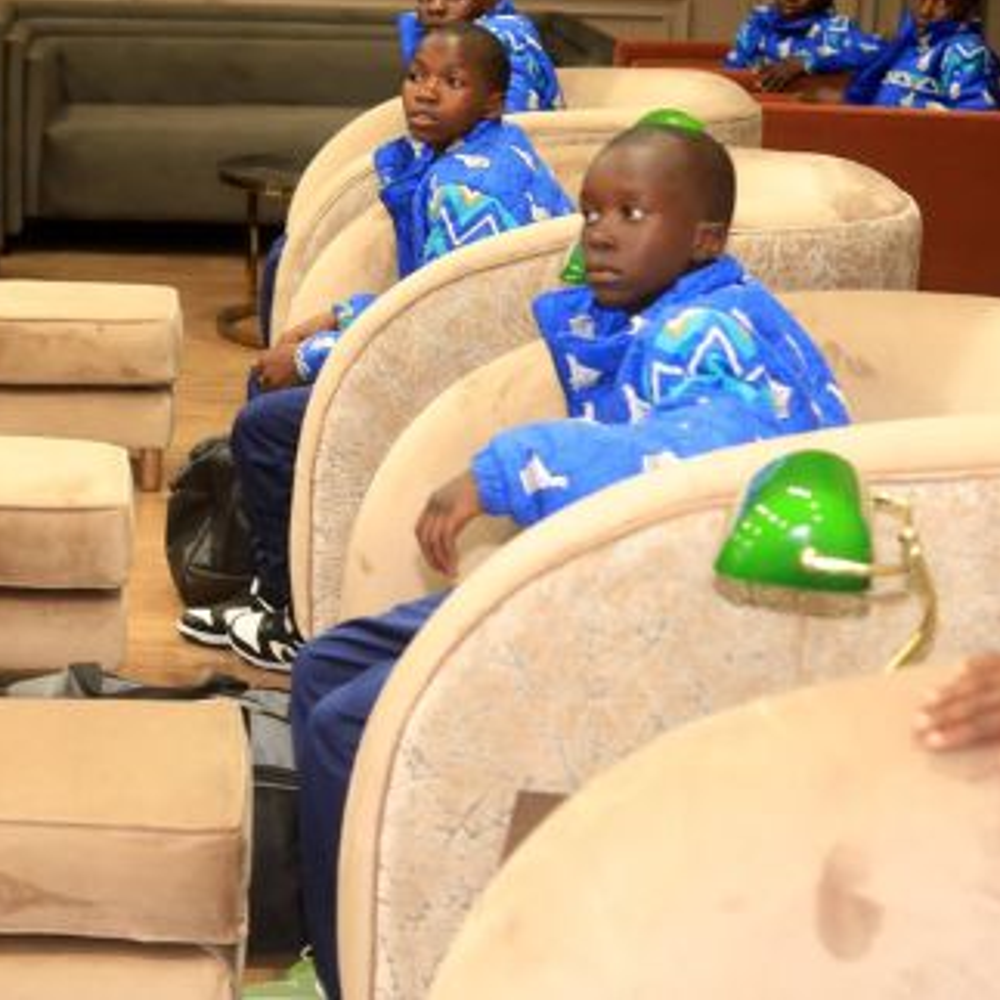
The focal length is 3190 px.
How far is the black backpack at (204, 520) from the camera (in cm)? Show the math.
Edge pixels: (195, 445), (226, 602)
True span ≈ 27.9 cm
Apparent span = sqrt((226 - 195)^2 + (602 - 445)^2) = 160 px
Depth = focal length * true span / apparent span = 3190 * 27.9 / 160 = 556.3 cm
